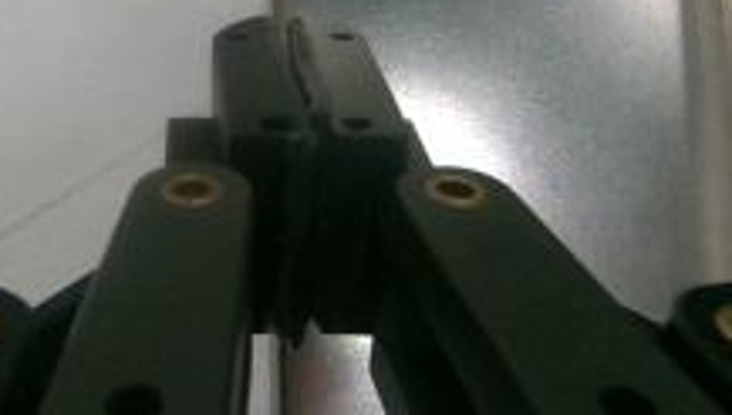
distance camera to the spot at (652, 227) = 11.3cm
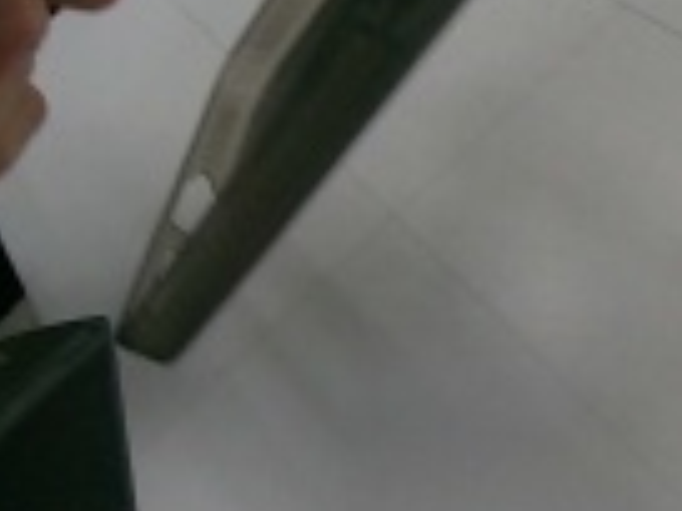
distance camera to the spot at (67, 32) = 49.5cm
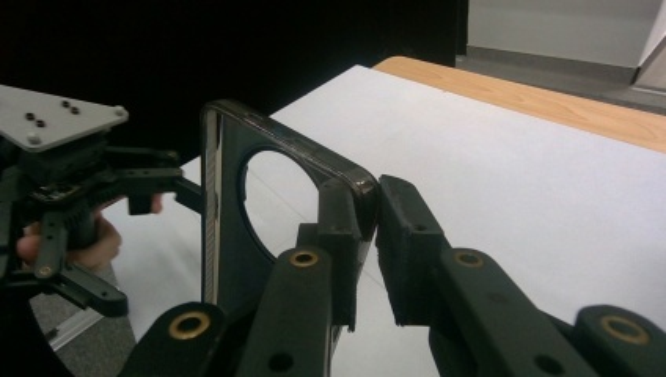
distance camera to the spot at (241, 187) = 14.7cm
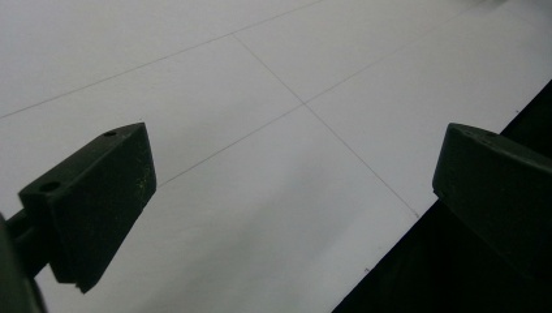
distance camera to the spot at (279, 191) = 16.9cm
